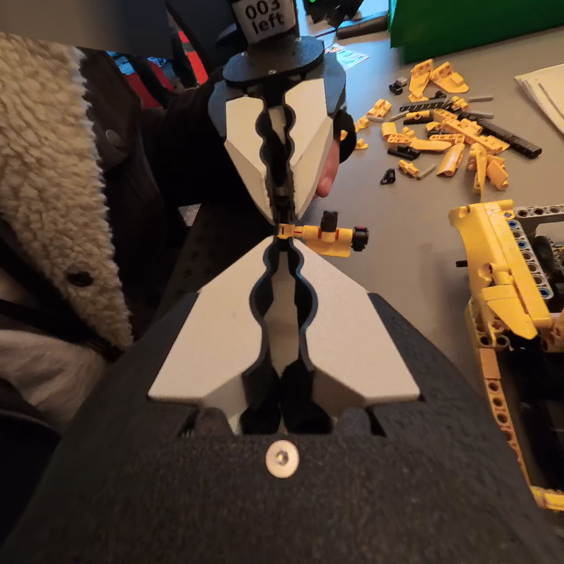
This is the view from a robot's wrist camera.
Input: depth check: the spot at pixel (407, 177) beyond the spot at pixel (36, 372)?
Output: yes
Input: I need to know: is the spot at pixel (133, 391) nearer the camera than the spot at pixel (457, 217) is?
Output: yes
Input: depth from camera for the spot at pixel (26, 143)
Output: 12.9 cm
